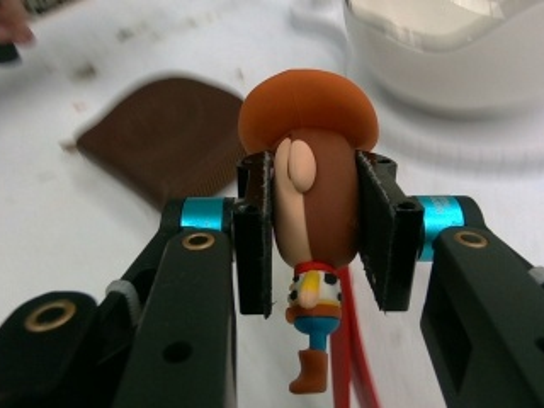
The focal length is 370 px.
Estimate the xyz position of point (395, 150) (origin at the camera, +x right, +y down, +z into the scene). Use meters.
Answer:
(0.070, -0.030, 0.207)

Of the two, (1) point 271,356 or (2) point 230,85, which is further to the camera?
(2) point 230,85

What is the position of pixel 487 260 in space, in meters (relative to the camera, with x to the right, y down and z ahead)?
(0.040, 0.011, 0.067)

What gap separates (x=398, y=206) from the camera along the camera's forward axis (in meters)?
0.082

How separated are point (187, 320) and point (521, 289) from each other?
2.11 inches

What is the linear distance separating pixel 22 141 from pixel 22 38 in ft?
0.302

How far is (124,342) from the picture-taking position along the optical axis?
0.214ft

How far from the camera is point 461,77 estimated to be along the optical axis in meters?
0.157

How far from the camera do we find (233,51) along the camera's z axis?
318 mm

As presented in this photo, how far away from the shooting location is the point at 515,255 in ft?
0.235

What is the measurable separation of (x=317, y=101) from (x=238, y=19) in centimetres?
28.6

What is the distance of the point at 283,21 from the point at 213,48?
6.8cm

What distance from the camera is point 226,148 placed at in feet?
0.670

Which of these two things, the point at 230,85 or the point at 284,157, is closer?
the point at 284,157

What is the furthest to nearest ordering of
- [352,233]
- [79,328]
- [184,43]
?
[184,43]
[352,233]
[79,328]

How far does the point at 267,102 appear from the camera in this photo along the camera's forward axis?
117 mm

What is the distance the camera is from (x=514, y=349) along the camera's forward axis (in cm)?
4.9

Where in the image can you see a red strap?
[344,349]
